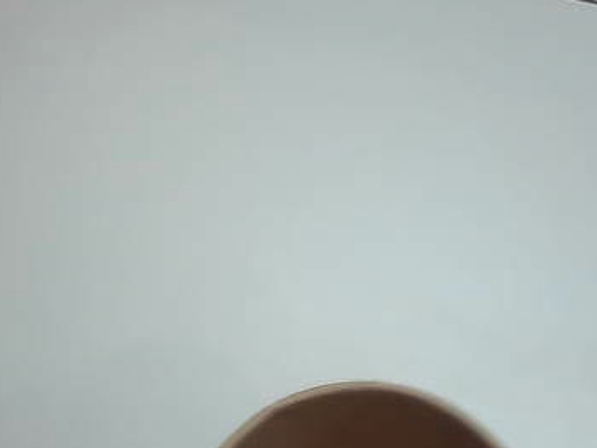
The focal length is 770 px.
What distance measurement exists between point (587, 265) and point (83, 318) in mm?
201

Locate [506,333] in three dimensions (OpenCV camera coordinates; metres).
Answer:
(0.077, 0.040, 0.282)

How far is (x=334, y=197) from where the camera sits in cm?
33.5

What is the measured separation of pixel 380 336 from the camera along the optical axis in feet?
0.95

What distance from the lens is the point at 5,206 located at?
0.36 metres

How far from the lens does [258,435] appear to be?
6.93 inches

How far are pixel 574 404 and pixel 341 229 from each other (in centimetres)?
11.5

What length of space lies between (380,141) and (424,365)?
0.375 feet

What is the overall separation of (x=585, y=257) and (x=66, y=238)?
21.9 cm

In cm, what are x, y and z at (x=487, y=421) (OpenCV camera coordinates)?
(6.6, 6.8, 26.2)

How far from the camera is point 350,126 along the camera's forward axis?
35.9cm

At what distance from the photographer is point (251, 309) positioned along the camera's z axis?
30.5 cm

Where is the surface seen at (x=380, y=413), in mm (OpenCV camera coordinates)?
(19, 44, 178)

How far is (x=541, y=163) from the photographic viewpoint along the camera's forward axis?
32.8cm

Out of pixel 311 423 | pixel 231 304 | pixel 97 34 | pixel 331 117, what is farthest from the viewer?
pixel 97 34

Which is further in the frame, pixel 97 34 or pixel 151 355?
pixel 97 34

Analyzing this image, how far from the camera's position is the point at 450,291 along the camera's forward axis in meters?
0.30

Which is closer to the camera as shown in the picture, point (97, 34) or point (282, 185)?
point (282, 185)

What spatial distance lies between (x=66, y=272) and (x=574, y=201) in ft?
0.70

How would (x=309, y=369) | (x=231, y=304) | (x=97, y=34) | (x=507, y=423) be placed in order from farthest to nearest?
(x=97, y=34) > (x=231, y=304) > (x=309, y=369) > (x=507, y=423)

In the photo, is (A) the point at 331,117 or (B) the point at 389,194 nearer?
(B) the point at 389,194

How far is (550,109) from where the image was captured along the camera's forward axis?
13.64 inches

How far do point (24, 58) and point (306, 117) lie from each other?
0.548ft
